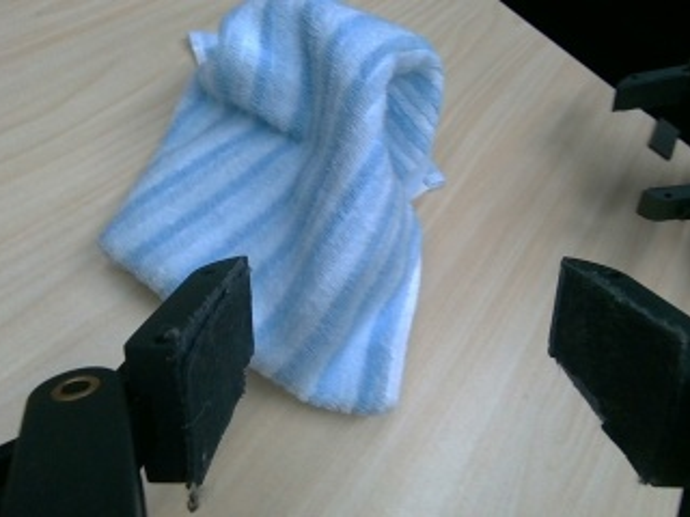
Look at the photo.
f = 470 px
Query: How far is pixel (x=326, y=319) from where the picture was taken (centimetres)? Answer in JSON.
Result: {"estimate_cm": 18.2}
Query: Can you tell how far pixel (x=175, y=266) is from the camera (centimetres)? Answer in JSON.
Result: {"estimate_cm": 19.0}
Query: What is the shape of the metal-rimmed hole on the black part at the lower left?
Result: It is round, and looks oval from this angle.
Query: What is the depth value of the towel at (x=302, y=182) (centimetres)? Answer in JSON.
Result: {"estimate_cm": 19.6}
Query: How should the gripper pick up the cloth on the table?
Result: Pinch a raised fold between the jaws and lift it gently.
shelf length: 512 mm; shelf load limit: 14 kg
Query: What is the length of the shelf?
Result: The shelf is 512 mm long.
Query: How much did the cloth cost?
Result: Can't tell from the photo.
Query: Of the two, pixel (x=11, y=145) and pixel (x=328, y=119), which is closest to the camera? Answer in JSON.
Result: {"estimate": "pixel (x=328, y=119)"}
